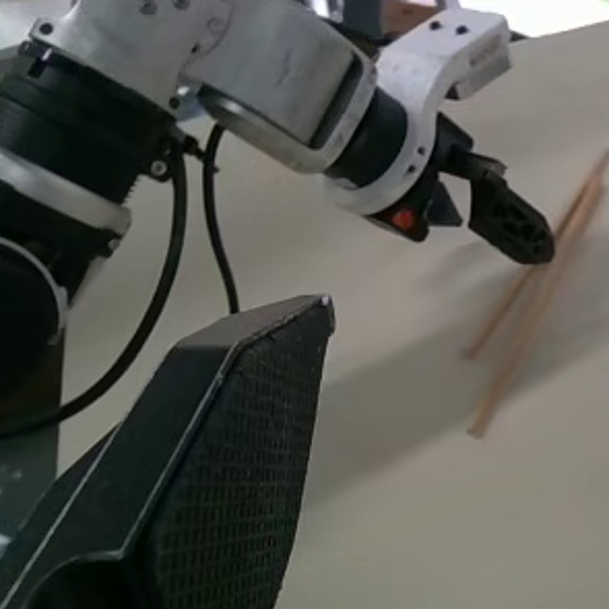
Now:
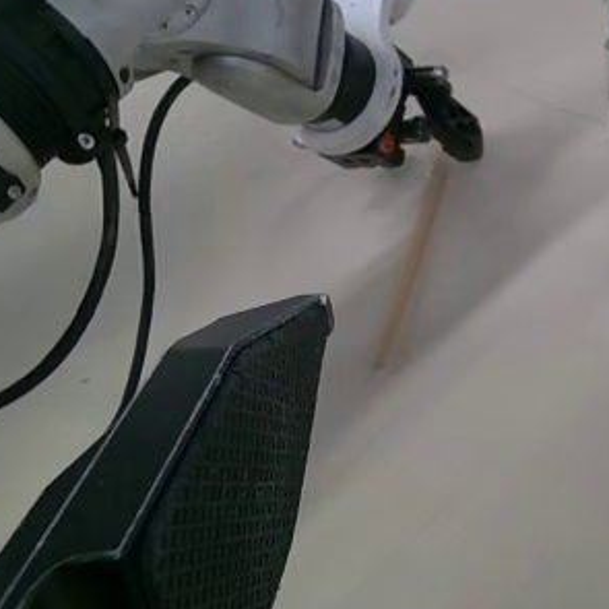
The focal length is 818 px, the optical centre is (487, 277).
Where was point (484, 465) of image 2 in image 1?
[544, 562]
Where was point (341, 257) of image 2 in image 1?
[457, 312]
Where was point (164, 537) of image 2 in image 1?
on the gripper
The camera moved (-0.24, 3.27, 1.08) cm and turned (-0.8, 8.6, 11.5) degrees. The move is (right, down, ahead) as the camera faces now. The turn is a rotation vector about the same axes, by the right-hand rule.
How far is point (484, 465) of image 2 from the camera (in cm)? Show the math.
Same point in image 1: (544, 562)
Lens distortion: small
Without the rotation = (544, 562) rotated by (0.8, -8.6, -11.5) degrees = (476, 543)
Disparity in y = 543 − 465 = 78 px
Pixels from centre = 543 − 277 = 266 px
Depth = (focal length × move down − pixels from centre × move ahead) ÷ disparity = (818 × 3.27 − 266 × 1.08) ÷ 78 = (2674.86 − 287.28) ÷ 78 = 2387.58 ÷ 78 = 30.6 cm
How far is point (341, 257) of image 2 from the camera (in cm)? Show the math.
Same point in image 1: (457, 312)
Lens distortion: small
Without the rotation = (457, 312) rotated by (0.8, -8.6, -11.5) degrees = (340, 319)
Disparity in y = 319 − 257 = 62 px
Pixels from centre = 319 − 277 = 42 px
Depth = (focal length × move down − pixels from centre × move ahead) ÷ disparity = (818 × 3.27 − 42 × 1.08) ÷ 62 = (2674.86 − 45.36) ÷ 62 = 2629.5 ÷ 62 = 42.4 cm
